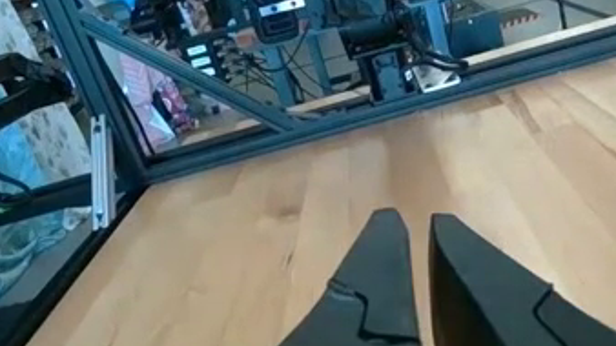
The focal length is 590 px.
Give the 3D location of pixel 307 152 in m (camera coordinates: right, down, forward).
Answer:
(0.001, -0.026, 0.730)

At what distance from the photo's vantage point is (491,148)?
1.869 feet

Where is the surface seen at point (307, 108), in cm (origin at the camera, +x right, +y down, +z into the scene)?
(0.0, -9.3, 84.8)

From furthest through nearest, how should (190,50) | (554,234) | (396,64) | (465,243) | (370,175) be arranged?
(190,50) → (396,64) → (370,175) → (554,234) → (465,243)

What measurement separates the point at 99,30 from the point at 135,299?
0.37 m

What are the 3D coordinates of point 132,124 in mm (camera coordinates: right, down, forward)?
(-233, -66, 816)

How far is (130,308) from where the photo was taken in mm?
521

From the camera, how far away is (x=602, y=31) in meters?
0.73

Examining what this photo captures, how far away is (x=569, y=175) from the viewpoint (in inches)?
18.64

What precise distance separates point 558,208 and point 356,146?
0.30 metres

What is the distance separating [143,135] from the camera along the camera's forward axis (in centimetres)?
84.1

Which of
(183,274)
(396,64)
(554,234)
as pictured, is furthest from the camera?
(396,64)

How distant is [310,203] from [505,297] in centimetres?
52.4

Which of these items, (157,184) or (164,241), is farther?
(157,184)

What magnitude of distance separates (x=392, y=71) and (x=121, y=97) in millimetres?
354

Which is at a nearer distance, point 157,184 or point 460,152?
point 460,152

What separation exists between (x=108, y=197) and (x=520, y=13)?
3552 mm

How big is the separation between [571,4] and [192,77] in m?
3.58

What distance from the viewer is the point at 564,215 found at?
1.399ft

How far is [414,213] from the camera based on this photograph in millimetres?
504

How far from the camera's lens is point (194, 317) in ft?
1.55

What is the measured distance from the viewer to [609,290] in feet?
1.14

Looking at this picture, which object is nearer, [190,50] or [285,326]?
[285,326]
